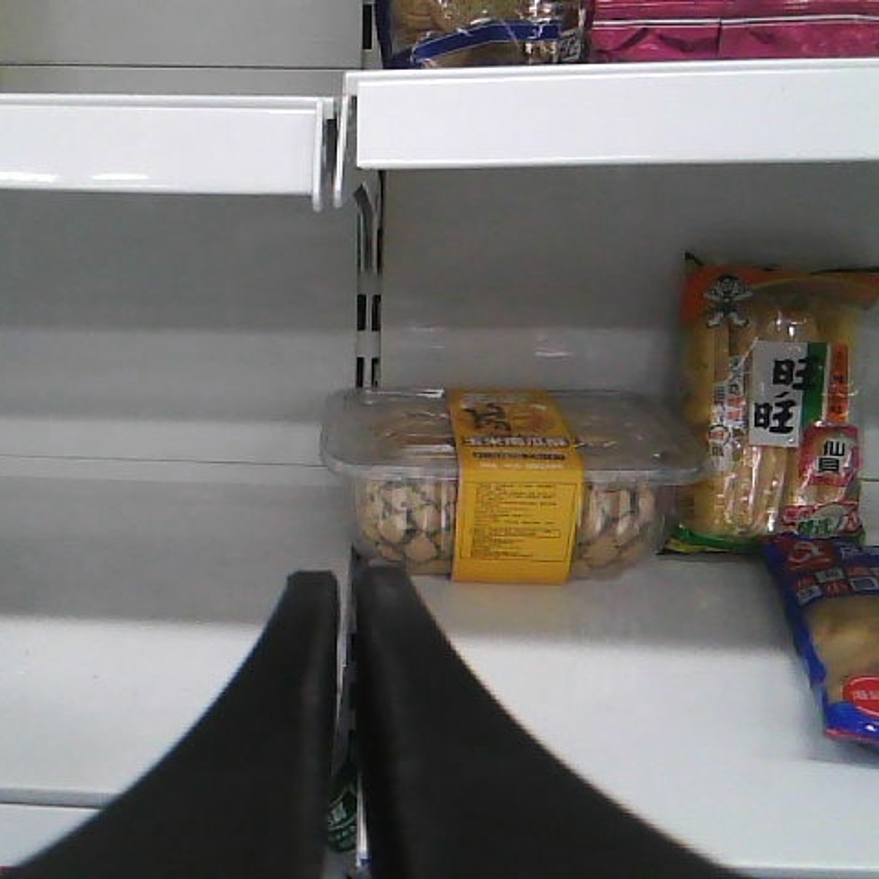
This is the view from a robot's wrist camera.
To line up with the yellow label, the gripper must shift right.
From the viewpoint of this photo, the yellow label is 53.2 cm away.
